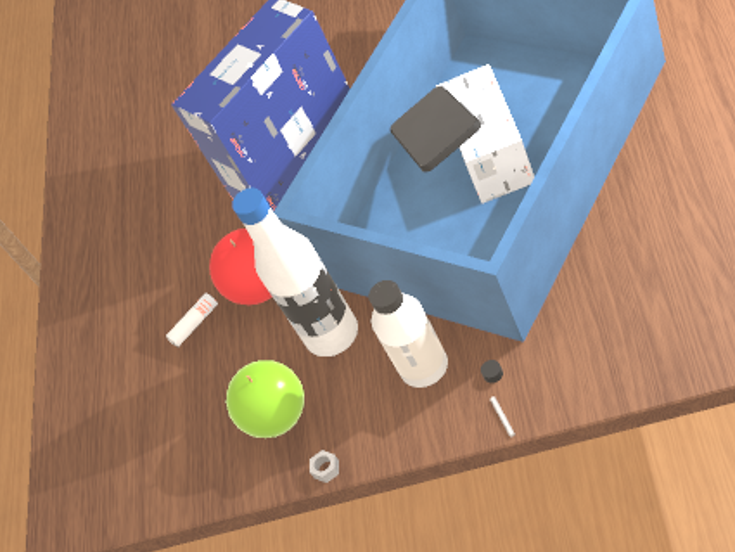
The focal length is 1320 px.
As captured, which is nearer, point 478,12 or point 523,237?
point 523,237

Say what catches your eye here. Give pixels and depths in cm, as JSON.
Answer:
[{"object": "phone", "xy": [434, 128], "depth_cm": 135.1}, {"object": "box", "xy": [495, 141], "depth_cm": 137.1}, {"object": "bottle", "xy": [296, 279], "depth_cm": 127.1}]

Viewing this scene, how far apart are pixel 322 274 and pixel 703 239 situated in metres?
0.38

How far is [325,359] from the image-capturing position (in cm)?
137.7

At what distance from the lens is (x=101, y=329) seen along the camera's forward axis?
1.50m

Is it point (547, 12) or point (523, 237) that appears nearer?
point (523, 237)

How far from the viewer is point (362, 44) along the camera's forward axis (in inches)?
64.14

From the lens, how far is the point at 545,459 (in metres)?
1.99

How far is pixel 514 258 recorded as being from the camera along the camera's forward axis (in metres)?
1.25

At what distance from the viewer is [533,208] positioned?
1255 mm

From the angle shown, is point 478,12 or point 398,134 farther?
point 478,12

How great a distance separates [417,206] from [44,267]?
46.5 cm

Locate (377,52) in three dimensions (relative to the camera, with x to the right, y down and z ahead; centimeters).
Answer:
(1.1, -24.2, 143.6)

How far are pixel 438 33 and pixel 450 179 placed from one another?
183 millimetres

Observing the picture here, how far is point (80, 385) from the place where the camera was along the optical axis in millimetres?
1462

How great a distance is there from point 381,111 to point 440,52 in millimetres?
130

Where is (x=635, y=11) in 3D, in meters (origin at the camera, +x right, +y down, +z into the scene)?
(0.275, -0.271, 1.352)

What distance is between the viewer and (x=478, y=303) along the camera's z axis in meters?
1.29
